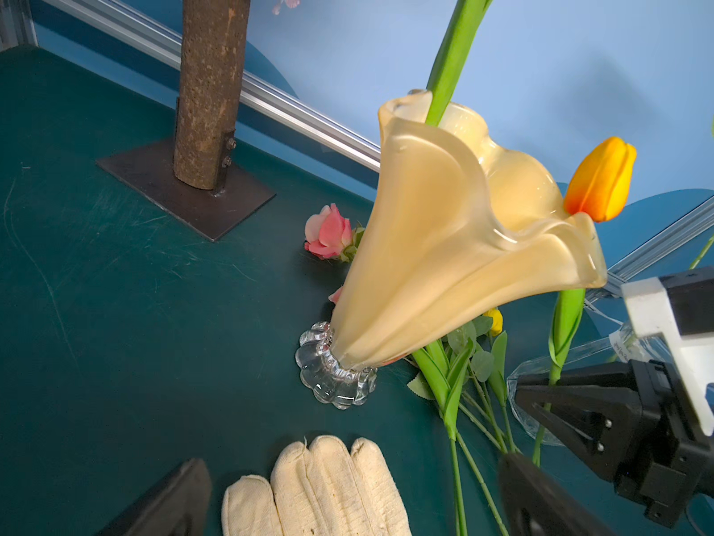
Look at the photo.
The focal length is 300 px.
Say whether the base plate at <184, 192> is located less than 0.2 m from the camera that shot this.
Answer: No
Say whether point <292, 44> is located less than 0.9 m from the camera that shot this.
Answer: Yes
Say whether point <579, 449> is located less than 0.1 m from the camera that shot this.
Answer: No
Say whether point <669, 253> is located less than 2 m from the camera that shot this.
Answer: Yes
